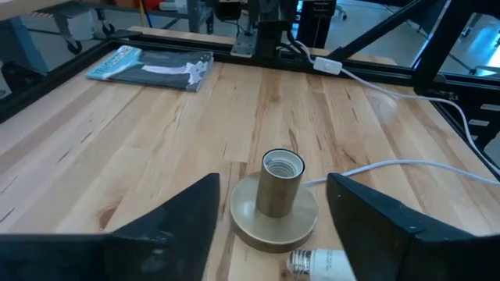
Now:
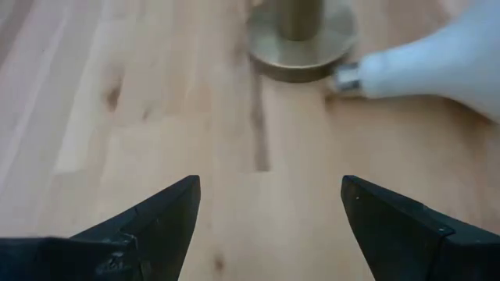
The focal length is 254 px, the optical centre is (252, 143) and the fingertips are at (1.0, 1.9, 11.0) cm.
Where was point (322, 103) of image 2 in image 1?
[278, 276]
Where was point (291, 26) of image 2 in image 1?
[266, 205]
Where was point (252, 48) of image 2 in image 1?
[233, 211]
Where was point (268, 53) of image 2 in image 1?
[244, 220]
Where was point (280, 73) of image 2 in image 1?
[249, 239]
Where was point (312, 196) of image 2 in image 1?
out of view
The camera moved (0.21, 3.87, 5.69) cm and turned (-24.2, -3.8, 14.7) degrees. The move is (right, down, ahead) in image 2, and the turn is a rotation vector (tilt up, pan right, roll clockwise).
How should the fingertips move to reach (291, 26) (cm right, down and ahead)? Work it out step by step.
Match in image 1: (266, 205)
Lens distortion: small
Corrected for the turn = (266, 205) rotated by (24.2, 3.8, -14.7) degrees = (284, 89)
Shift in y = 89 - 26 = 63 px
Pixels from centre = 89 - 143 = -54 px
Depth = (focal length · move down - pixels from centre · move ahead) / shift = (254 · 3.87 - (-54) · 5.69) / 63 = (982.98 - (-307.26)) / 63 = 1290.24 / 63 = 20.5 cm
Right of the camera = (x - centre x) · depth / focal length = (291 - 252) · 20.5 / 254 = 3.1 cm
Down from the camera = (y - centre y) · depth / focal length = (26 - 143) · 20.5 / 254 = -9.4 cm
Offset = (right, down, depth) - fingertips = (3.1, -9.4, 20.5) - (1.0, 1.9, 11.0) = (2.1, -11.3, 9.5) cm
Would the fingertips close on that exact spot? no
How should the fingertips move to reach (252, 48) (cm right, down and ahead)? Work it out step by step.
Match in image 1: (233, 211)
Lens distortion: small
Corrected for the turn = (233, 211) rotated by (24.2, 3.8, -14.7) degrees = (254, 103)
Shift in y = 103 - 48 = 55 px
Pixels from centre = 103 - 143 = -40 px
Depth = (focal length · move down - pixels from centre · move ahead) / shift = (254 · 3.87 - (-40) · 5.69) / 55 = (982.98 - (-227.6)) / 55 = 1210.58 / 55 = 22.0 cm
Right of the camera = (x - centre x) · depth / focal length = (252 - 252) · 22.0 / 254 = 0.0 cm
Down from the camera = (y - centre y) · depth / focal length = (48 - 143) · 22.0 / 254 = -8.2 cm
Offset = (right, down, depth) - fingertips = (0.0, -8.2, 22.0) - (1.0, 1.9, 11.0) = (-1.0, -10.1, 11.0) cm
Would the fingertips close on that exact spot? no
